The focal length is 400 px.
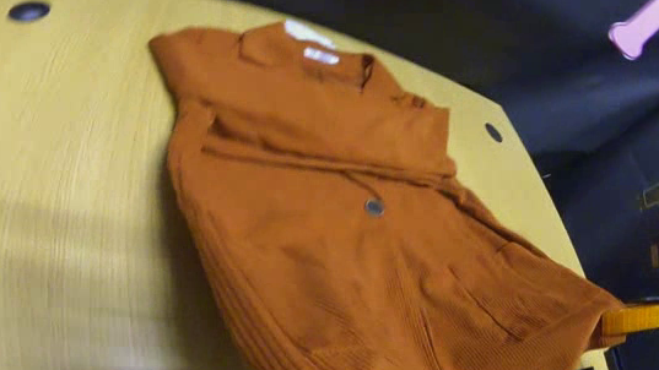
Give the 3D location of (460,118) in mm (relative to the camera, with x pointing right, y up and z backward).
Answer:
(222, 135, -639)

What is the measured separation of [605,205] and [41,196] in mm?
1118

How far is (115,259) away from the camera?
0.759 feet

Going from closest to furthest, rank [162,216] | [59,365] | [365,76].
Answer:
1. [59,365]
2. [162,216]
3. [365,76]

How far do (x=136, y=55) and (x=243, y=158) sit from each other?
174 mm

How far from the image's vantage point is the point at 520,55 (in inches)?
24.99

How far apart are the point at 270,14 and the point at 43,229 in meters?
0.436

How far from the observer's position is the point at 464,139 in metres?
0.605

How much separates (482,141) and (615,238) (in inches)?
23.60

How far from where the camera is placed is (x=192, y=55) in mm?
346

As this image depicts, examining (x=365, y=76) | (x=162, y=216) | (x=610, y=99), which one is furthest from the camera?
(x=610, y=99)

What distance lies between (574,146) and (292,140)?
77.8 centimetres

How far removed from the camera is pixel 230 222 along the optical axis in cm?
26.9

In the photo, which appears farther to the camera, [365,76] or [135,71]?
[365,76]

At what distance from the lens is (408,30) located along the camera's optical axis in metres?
0.588

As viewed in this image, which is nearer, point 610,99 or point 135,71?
point 135,71

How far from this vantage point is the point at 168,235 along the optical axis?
26.2 cm

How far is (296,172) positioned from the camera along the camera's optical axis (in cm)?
34.9

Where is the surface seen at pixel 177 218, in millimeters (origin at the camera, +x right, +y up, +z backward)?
(-112, -26, -273)

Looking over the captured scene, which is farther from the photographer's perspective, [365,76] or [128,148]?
[365,76]

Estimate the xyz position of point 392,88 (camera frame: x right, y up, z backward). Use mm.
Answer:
(80, 147, -503)

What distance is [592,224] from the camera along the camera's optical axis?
89.8cm

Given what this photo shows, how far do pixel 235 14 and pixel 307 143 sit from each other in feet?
0.857
